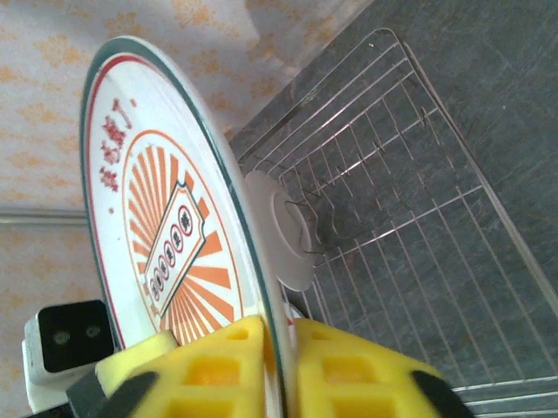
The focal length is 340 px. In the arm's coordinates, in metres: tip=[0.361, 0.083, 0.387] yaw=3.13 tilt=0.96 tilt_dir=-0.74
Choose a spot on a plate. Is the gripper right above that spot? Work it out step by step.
Plate: at (179, 244)
Spot straight below the gripper: (548, 271)
Error right in the image ≈ -0.070 m
Error up in the image ≈ 0.025 m
Image right, in the arm's axes = (cos(yaw), sin(yaw)) = (cos(3.13), sin(3.13)) = (-1.000, 0.012)
Image up, in the arm's axes = (-sin(yaw), cos(yaw)) = (-0.012, -1.000)
Move = error right × image right + error up × image up = -0.070 × (-1.000, 0.012) + 0.025 × (-0.012, -1.000) = (0.070, -0.026) m
New position = tip + move = (0.361, 0.083) + (0.070, -0.026) = (0.431, 0.057) m
Distance to move = √(0.070² + (-0.026)²) = 0.075 m
Lined up (within 0.02 m)? 0.075 ≥ 0.02, so no
